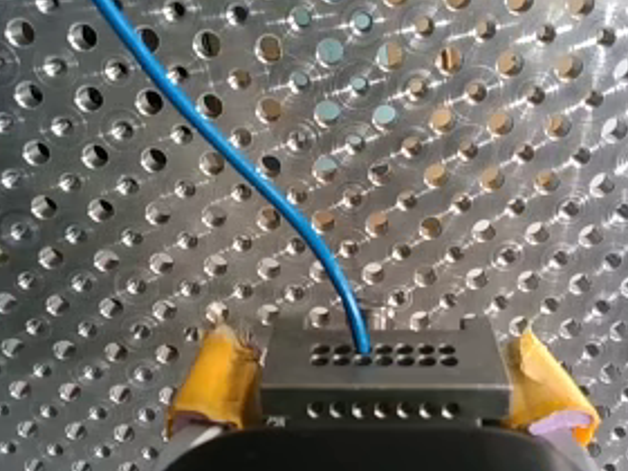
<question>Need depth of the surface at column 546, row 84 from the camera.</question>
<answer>228 millimetres</answer>
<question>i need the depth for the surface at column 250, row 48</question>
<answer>229 millimetres</answer>
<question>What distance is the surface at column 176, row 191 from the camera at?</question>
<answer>249 millimetres</answer>
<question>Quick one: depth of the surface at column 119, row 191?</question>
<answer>250 millimetres</answer>
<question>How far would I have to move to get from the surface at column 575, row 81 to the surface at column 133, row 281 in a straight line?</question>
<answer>178 millimetres</answer>
